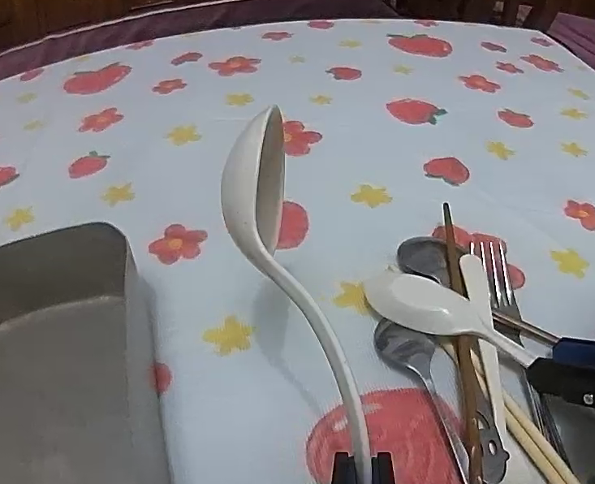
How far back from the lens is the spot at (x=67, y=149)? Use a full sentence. From the viewpoint of this photo, the spot at (x=67, y=149) is 412 millimetres away.
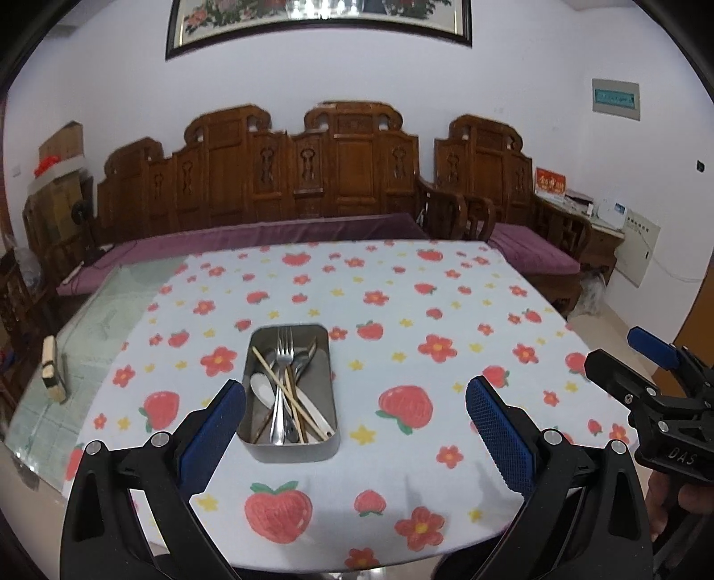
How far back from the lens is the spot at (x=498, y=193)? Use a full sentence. From the viewpoint of this photo, the spot at (x=498, y=193) is 1425 millimetres away.
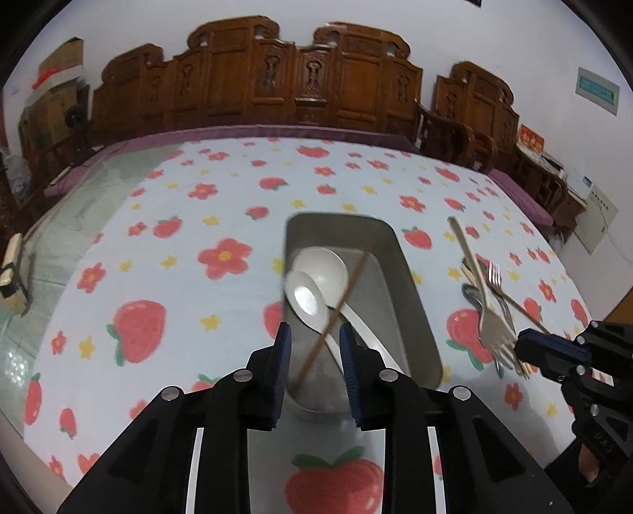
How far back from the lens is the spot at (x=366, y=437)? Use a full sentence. From the viewpoint of this photo, the spot at (x=366, y=437) is 166 millimetres away.
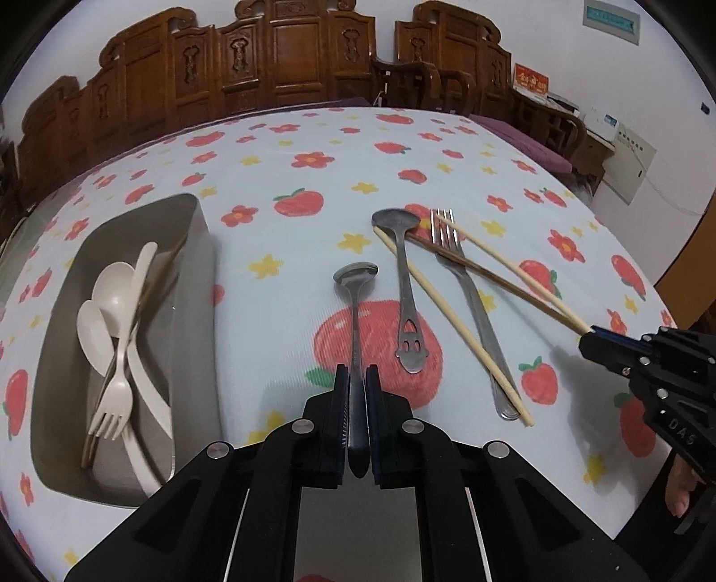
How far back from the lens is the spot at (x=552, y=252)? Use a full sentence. From the viewpoint of this photo, the spot at (x=552, y=252) is 242 millimetres away.
